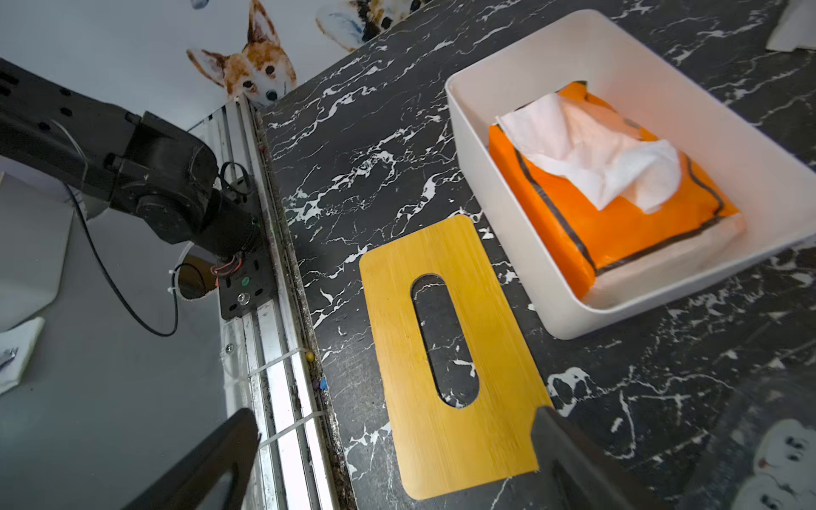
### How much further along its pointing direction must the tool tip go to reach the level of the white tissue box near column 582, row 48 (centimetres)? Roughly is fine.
23 cm

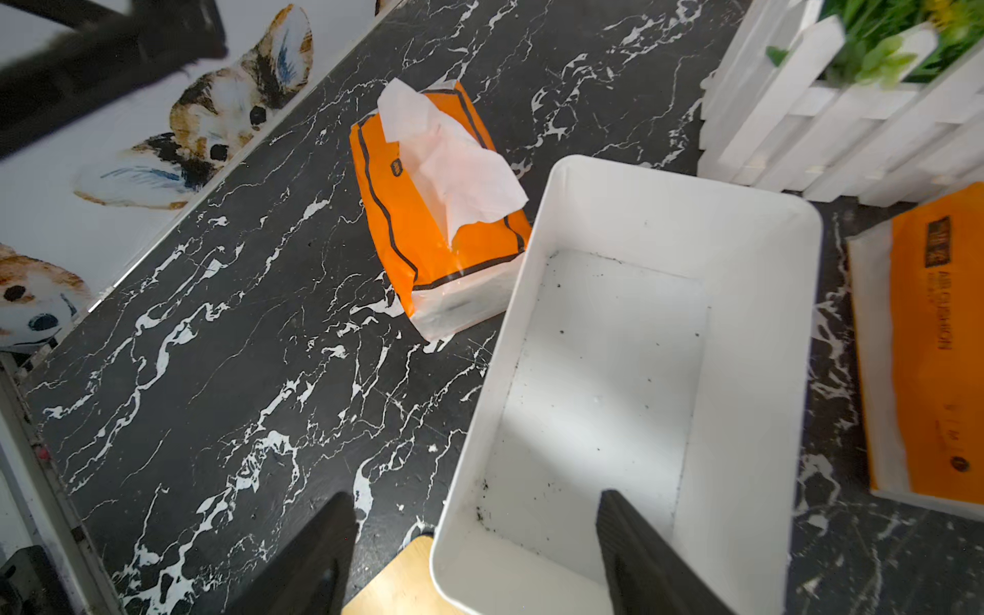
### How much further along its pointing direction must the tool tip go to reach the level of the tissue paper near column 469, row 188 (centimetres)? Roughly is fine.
15 cm

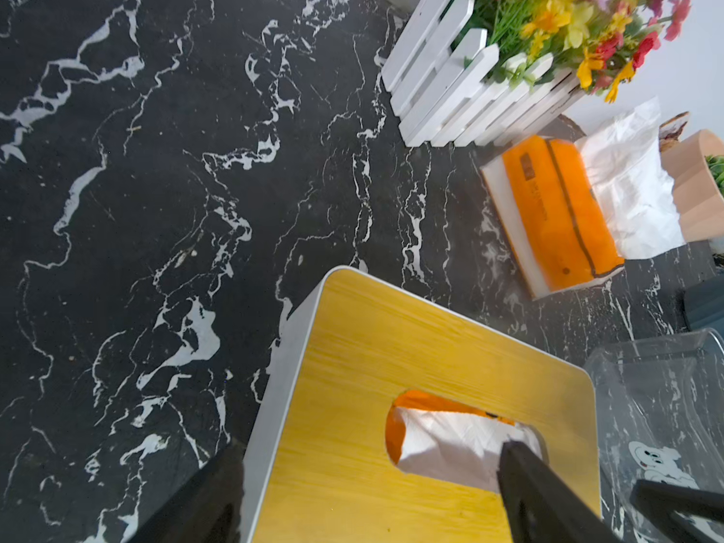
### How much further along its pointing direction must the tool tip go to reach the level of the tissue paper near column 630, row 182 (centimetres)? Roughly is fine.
25 cm

